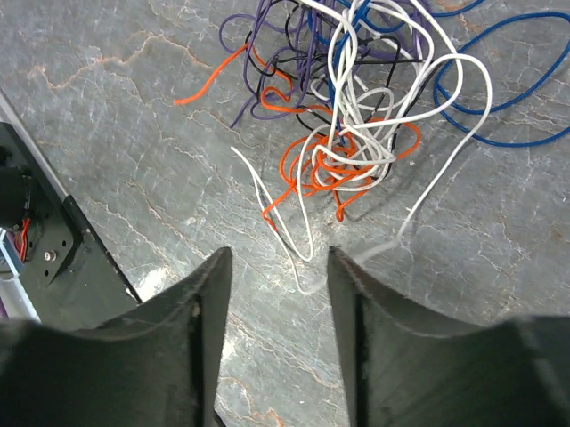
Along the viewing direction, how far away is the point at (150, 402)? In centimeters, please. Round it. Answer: 6 cm
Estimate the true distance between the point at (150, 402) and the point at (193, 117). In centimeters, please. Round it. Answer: 24 cm
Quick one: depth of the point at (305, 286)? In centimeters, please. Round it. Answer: 22 cm
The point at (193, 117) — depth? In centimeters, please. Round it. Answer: 27 cm
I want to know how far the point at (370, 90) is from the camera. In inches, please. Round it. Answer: 8 in
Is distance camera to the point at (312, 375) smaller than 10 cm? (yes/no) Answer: no
